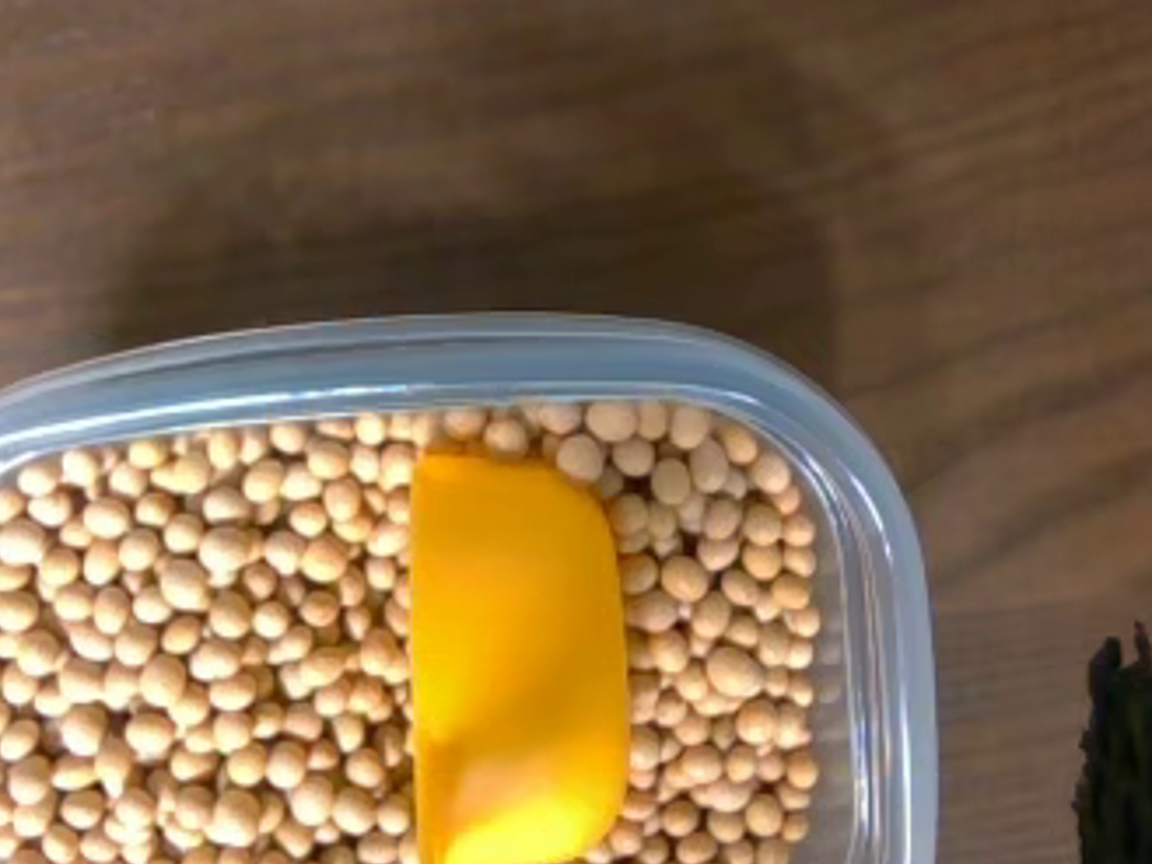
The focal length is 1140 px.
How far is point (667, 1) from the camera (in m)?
0.221
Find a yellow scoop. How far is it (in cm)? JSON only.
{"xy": [516, 592], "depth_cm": 16.6}
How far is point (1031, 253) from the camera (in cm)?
22.6
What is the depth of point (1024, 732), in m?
0.239
